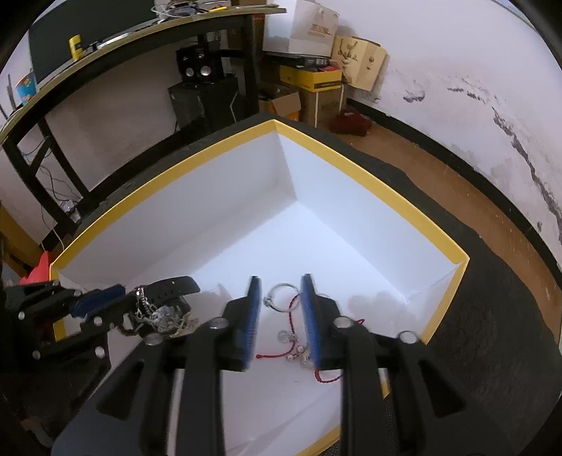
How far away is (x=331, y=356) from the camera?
0.214 ft

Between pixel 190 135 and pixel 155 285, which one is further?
pixel 190 135

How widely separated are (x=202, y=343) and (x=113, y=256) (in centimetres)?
19.9

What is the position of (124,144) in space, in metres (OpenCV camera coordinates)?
(-0.876, -0.475, 0.890)

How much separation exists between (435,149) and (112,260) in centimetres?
159.5

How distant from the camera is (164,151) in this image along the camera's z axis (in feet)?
3.639

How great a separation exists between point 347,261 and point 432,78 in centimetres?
134.8

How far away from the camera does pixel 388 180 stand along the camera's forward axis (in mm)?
322

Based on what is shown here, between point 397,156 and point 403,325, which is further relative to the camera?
point 397,156

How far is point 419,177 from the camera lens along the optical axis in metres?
0.994

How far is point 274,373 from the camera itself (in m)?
0.173

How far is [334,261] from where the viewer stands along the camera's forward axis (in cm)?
23.8

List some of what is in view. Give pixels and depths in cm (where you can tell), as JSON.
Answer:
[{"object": "black watch", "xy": [168, 289], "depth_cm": 16.9}, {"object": "dark mat", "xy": [491, 315]}, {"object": "silver chain", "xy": [164, 315]}, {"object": "silver ring", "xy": [279, 296]}]

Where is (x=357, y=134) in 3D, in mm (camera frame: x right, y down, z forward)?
(470, -598, 1196)

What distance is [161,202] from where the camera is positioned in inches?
7.70

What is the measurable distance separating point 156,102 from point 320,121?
959mm

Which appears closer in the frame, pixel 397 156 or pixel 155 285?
pixel 155 285

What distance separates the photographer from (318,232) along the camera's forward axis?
0.857 feet
